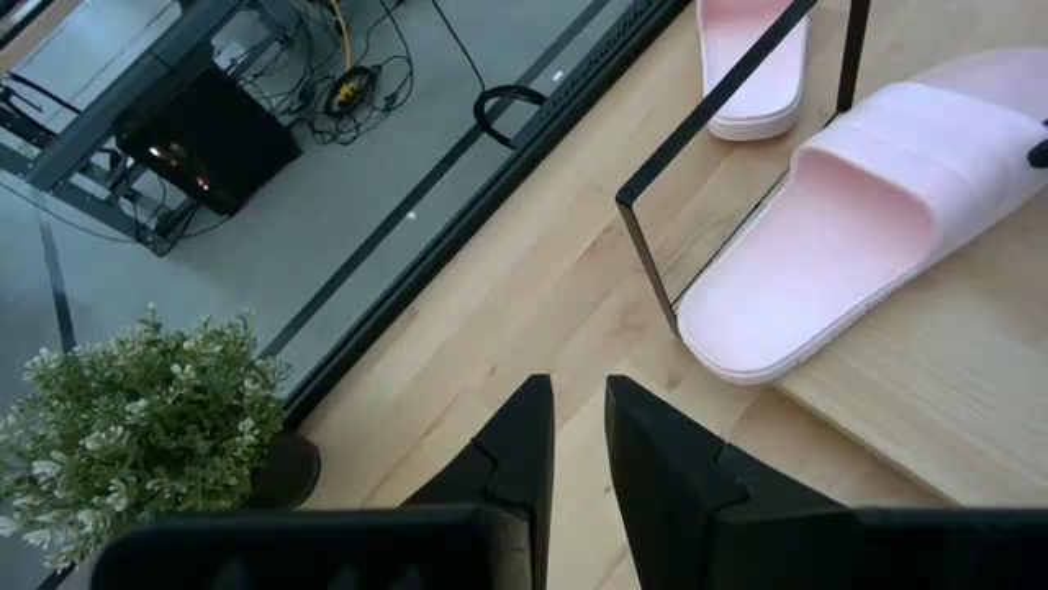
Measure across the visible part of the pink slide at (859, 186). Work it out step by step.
Real size ≈ 10.0 cm
Opposite edges: (820, 131), (921, 272)
Size in the image = √((921 − 820)² + (272 − 131)²) = 173 px
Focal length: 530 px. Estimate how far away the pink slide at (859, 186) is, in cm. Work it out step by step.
Depth = focal length × real size ÷ size in the image = 530 × 10.0 ÷ 173 = 30.6 cm
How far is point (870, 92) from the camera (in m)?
0.435
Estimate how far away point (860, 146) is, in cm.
30.2
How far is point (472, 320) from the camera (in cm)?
47.9
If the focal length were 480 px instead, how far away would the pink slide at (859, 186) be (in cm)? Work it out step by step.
Depth = focal length × real size ÷ size in the image = 480 × 10.0 ÷ 173 = 27.7 cm
